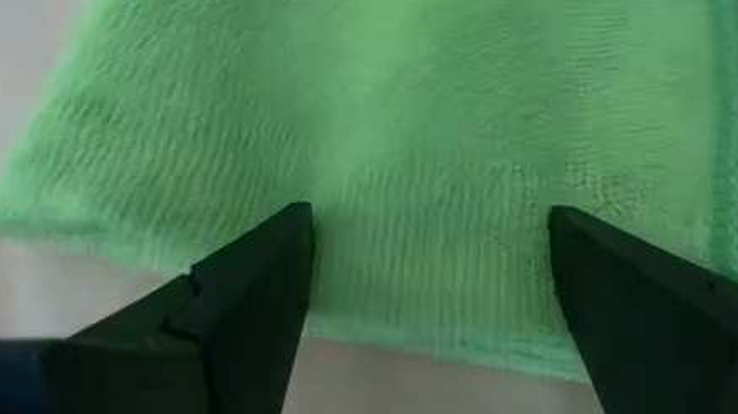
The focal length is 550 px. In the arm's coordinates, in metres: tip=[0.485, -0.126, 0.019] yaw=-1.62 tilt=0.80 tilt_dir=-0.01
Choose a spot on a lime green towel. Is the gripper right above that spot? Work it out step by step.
Lime green towel: at (428, 31)
Going straight down, the gripper lands at: (431, 231)
Offset right in the picture ≈ 0.001 m
Offset up in the picture ≈ 0.046 m
Picture right, in the arm's axes = (cos(yaw), sin(yaw)) = (cos(-1.62), sin(-1.62)) = (-0.049, -0.999)
Picture up, in the arm's axes = (-sin(yaw), cos(yaw)) = (0.999, -0.049)
Move = offset right × picture right + offset up × picture up = 0.001 × (-0.049, -0.999) + 0.046 × (0.999, -0.049) = (0.046, -0.003) m
Target = tip + move = (0.485, -0.126) + (0.046, -0.003) = (0.531, -0.129) m
Distance to move = √(0.046² + (-0.003)²) = 0.046 m
Lined up (within 0.02 m)? 0.046 ≥ 0.02, so no
